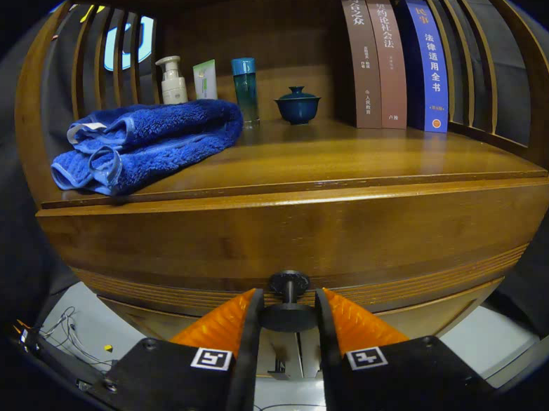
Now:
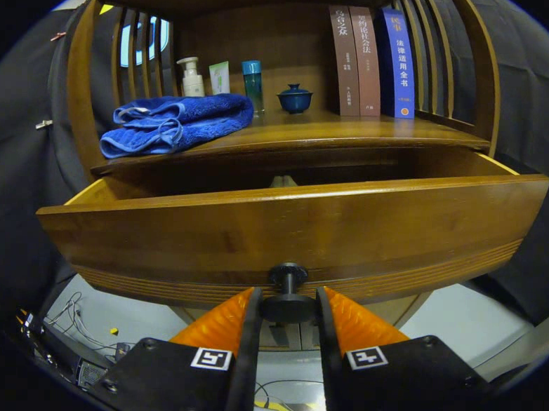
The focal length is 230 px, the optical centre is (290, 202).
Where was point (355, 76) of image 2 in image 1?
[375, 76]
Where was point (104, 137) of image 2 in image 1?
[55, 162]
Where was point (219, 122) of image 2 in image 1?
[190, 142]
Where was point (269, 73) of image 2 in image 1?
[266, 74]
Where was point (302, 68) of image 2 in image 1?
[306, 68]
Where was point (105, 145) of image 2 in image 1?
[56, 173]
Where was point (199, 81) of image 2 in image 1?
[181, 84]
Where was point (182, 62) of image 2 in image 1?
[161, 63]
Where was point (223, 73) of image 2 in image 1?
[209, 74]
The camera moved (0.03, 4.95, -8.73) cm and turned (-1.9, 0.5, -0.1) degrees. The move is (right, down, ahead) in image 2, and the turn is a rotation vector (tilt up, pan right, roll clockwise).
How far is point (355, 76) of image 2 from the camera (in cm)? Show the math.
Same point in image 1: (375, 76)
Lens distortion: too large to triangulate
Estimated depth ≈ 32.7 cm
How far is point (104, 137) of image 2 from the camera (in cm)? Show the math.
Same point in image 1: (55, 162)
Lens distortion: too large to triangulate
Estimated depth ≈ 22.4 cm
